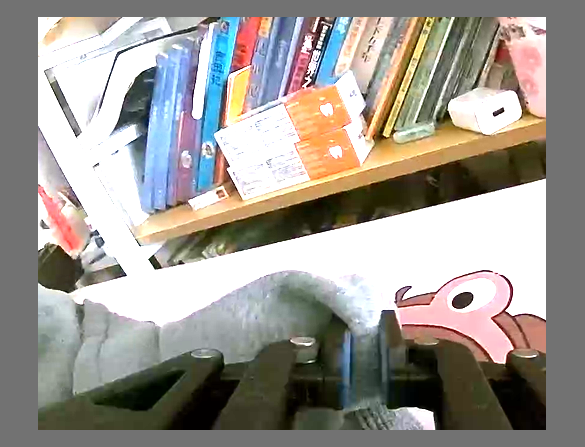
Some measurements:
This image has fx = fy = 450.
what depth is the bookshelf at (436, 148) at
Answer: The camera is 360 mm from the bookshelf at (436, 148).
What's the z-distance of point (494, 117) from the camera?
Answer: Roughly 323 mm.
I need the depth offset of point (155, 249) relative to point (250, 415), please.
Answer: Point (155, 249) is farther by 524 mm.
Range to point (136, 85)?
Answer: Estimated at 497 mm.
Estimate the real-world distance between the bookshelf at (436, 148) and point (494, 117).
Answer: I'd say 57 mm.
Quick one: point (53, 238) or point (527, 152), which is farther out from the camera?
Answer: That's point (53, 238).
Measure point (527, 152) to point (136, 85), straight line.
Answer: Estimated: 477 mm.
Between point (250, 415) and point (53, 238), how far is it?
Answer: Best guess: 801 mm.
